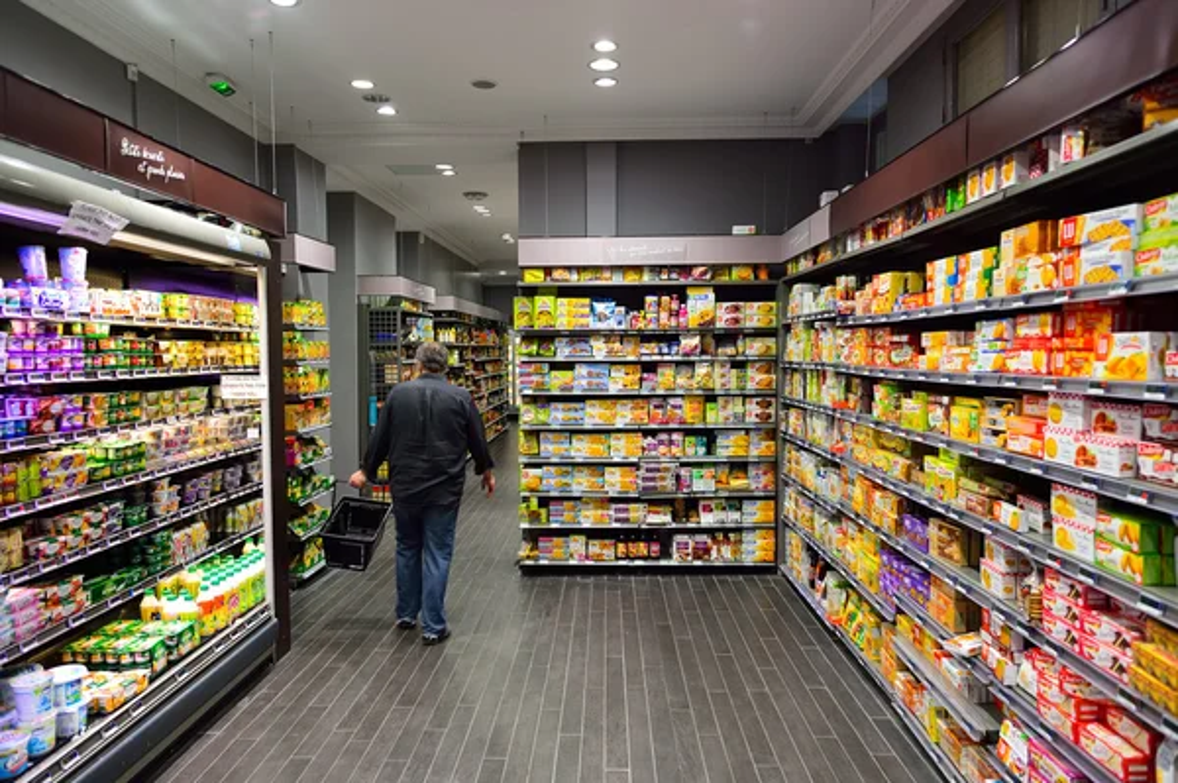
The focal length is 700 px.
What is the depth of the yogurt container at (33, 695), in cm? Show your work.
Opposite edges: (30, 669), (30, 720)
Physical size: about 20.5 cm
Size in the image = 720 - 669 = 51 px
Distance from the camera = focal length * physical size / size in the image = 700 * 20.5 / 51 = 281.4 cm
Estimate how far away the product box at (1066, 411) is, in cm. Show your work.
Opposite edges: (1046, 411), (1090, 411)
Physical size: about 16.4 cm
Size in the image = 1090 - 1046 = 44 px
Distance from the camera = focal length * physical size / size in the image = 700 * 16.4 / 44 = 260.9 cm
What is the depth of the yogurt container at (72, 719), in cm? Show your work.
Opposite edges: (71, 706), (71, 738)
Physical size: about 13.5 cm
Size in the image = 738 - 706 = 32 px
Distance from the camera = focal length * physical size / size in the image = 700 * 13.5 / 32 = 295.3 cm
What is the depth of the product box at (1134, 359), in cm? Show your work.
Opposite edges: (1106, 347), (1177, 349)
Physical size: about 23.2 cm
Size in the image = sqrt((1177 - 1106)^2 + (349 - 347)^2) = 71 px
Distance from the camera = focal length * physical size / size in the image = 700 * 23.2 / 71 = 228.7 cm
